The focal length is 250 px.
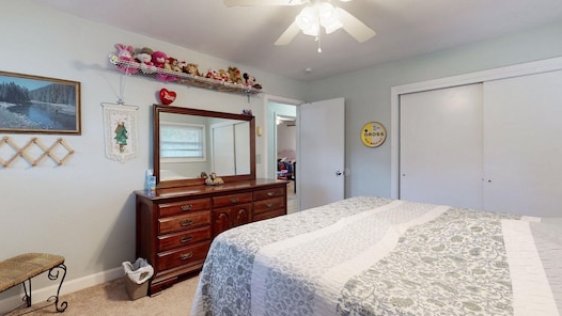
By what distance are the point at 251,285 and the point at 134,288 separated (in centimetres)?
138

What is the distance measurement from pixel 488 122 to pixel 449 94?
512 millimetres

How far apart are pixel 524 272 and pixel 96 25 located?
3.23 m

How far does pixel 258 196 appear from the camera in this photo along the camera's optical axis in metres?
2.88

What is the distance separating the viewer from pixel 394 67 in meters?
3.38

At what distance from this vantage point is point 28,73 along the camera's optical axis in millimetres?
1814

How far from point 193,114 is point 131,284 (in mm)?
1735

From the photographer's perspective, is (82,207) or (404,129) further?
(404,129)

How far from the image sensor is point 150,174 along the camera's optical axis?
246cm

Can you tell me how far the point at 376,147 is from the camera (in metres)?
3.59

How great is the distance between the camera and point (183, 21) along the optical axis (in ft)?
7.12

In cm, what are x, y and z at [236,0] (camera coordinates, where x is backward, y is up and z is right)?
(-146, 95, -27)

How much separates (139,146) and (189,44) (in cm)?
122

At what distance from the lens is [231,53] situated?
293 cm

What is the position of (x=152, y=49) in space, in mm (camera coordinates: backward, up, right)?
(-2462, 1119, -1332)

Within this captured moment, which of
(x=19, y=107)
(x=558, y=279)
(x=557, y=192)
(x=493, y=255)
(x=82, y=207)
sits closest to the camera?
(x=558, y=279)

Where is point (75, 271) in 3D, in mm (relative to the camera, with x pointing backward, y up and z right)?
(-2101, -987, -1796)

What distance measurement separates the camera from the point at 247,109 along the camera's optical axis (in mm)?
3401

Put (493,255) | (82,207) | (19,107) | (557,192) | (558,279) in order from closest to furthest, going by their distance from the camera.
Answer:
(558,279)
(493,255)
(19,107)
(82,207)
(557,192)

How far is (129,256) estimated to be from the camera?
2.40 meters

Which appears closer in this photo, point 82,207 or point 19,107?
point 19,107

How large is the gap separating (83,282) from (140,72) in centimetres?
199

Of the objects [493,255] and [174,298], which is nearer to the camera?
[493,255]
